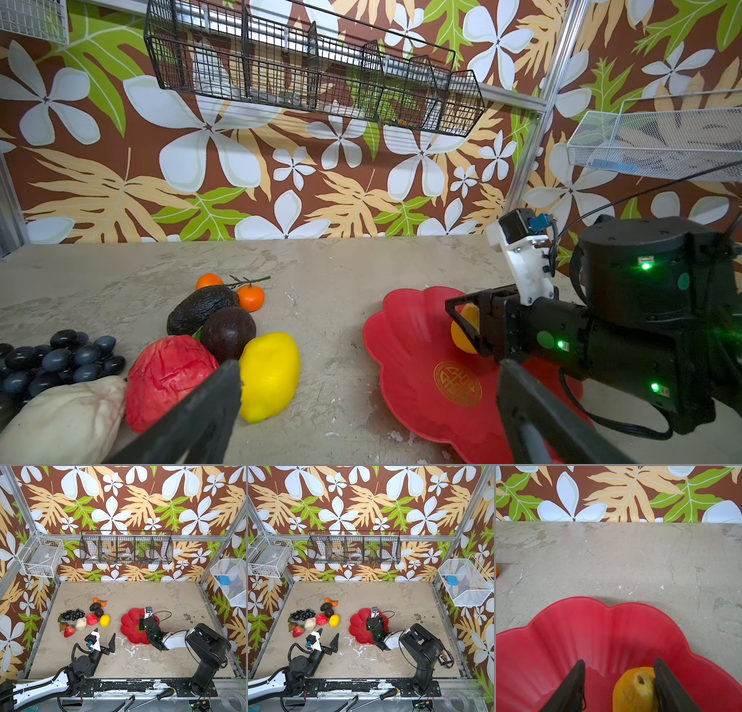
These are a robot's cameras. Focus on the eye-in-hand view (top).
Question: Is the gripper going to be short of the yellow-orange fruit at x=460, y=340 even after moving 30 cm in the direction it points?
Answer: No.

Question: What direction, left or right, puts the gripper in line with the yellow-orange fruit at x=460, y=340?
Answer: Right.

